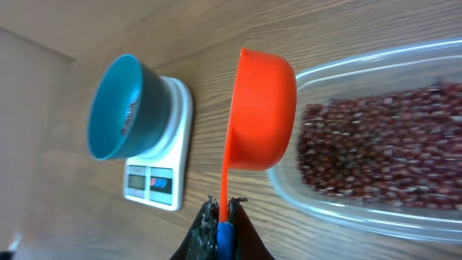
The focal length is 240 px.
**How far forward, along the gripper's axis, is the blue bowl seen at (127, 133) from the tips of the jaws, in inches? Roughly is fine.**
8 inches

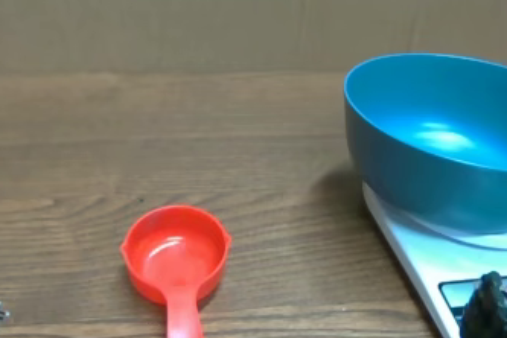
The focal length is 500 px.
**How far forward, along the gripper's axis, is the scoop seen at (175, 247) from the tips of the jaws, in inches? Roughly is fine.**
8 inches

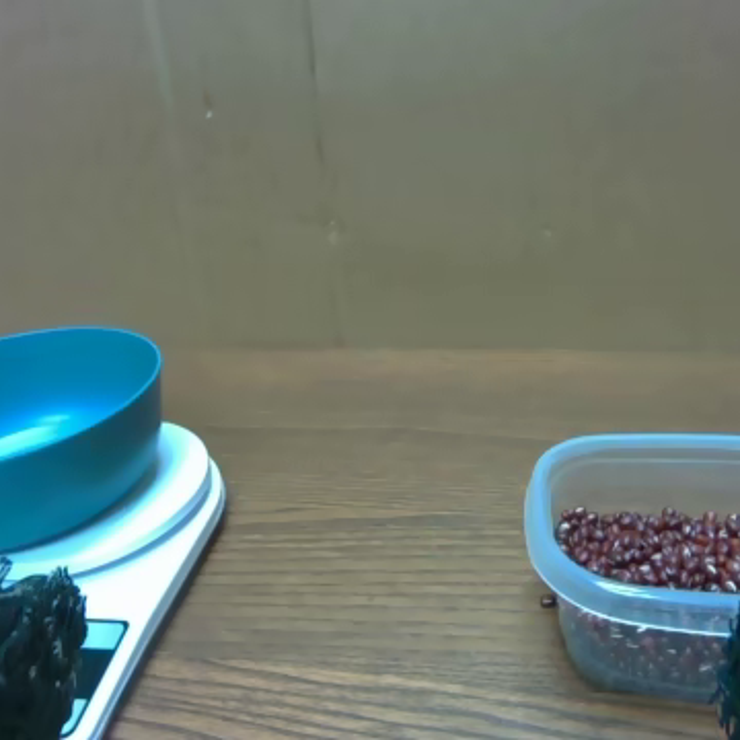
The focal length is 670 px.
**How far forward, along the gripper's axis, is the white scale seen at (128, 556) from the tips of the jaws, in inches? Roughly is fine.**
8 inches

